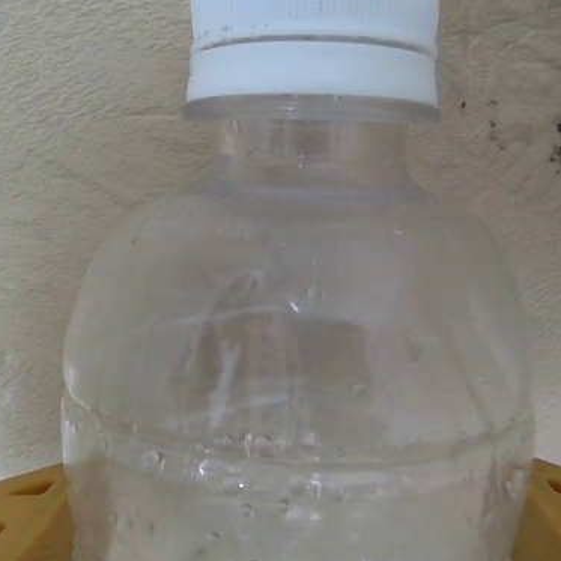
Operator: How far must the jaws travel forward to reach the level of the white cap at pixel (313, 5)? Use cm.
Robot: 0.7 centimeters
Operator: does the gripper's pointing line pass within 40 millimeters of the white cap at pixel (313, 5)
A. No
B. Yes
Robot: A.
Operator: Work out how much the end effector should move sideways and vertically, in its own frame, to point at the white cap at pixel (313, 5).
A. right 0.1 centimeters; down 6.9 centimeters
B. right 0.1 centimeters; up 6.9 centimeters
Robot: B.
